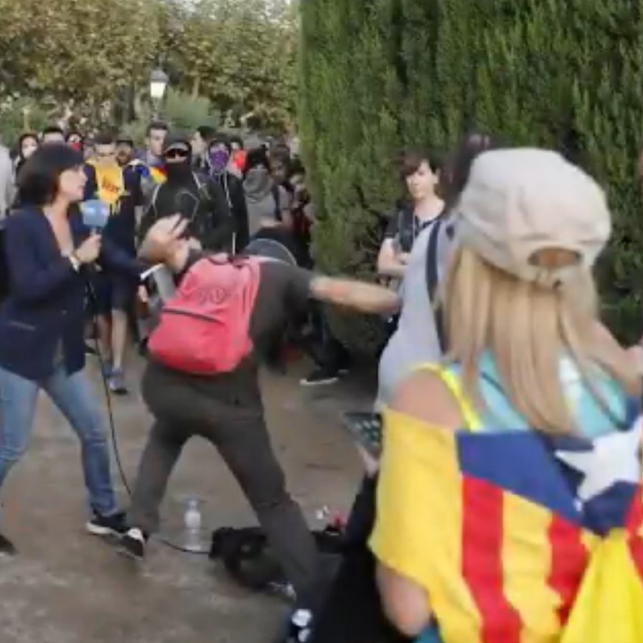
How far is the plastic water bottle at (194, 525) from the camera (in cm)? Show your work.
Edges: (189, 497), (197, 553)
Physical size ≈ 25.1 cm
Apparent size = √((197 − 189)² + (553 − 497)²) = 57 px
Focal length ≈ 1280 px
Distance = focal length × physical size ÷ apparent size = 1280 × 25.1 ÷ 57 = 563.6 cm
